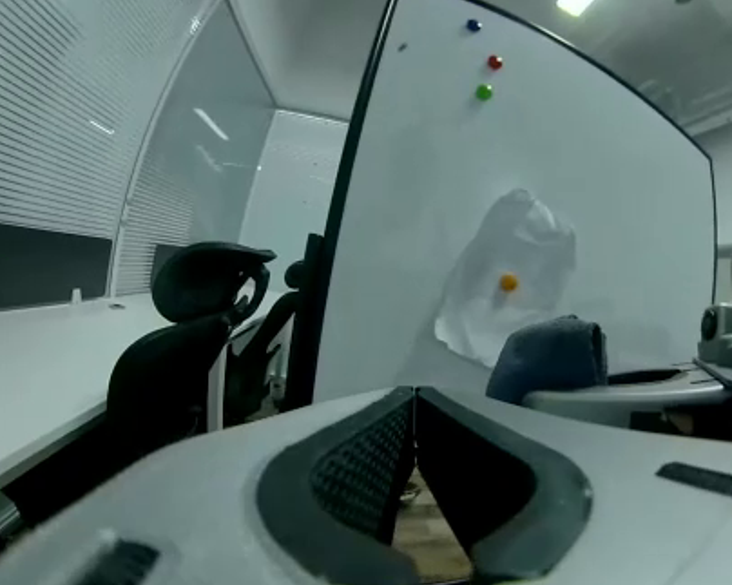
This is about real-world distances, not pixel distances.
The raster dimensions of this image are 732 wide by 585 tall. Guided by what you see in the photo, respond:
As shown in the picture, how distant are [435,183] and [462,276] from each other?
146mm

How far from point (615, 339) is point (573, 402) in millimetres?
523

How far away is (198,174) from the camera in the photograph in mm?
1441

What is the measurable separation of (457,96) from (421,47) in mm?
115

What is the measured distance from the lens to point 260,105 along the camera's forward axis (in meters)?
1.851

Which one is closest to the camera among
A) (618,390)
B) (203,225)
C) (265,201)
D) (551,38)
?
(618,390)

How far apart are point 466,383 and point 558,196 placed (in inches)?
14.43

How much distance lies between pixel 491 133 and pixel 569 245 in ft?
0.793

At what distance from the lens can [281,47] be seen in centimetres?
169.8

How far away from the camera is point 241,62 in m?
1.374

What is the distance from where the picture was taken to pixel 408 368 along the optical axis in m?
0.395

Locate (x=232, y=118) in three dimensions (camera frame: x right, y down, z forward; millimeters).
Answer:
(-934, -1127, 1566)

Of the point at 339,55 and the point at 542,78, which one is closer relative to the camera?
the point at 542,78

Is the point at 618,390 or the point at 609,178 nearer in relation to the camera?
the point at 618,390

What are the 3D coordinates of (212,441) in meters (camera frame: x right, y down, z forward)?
(-0.047, 0.045, 0.075)

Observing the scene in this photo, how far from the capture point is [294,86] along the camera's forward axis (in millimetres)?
2060

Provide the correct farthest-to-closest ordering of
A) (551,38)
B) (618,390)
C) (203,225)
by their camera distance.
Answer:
1. (203,225)
2. (551,38)
3. (618,390)

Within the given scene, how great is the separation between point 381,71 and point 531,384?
1.547ft

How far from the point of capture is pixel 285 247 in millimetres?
2269

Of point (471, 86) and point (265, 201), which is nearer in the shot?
point (471, 86)

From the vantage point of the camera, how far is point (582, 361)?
0.118m

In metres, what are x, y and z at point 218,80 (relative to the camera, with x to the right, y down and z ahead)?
(-0.916, -1.193, 1.261)

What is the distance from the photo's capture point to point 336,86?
206.1 cm
